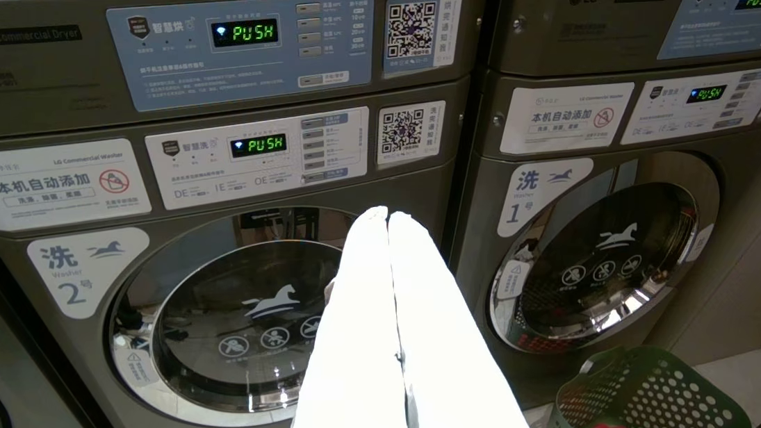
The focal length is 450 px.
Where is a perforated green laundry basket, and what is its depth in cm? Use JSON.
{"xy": [643, 404], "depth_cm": 121.1}
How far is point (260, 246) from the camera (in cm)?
70.1
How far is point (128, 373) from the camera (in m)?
0.78
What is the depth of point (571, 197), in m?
0.80
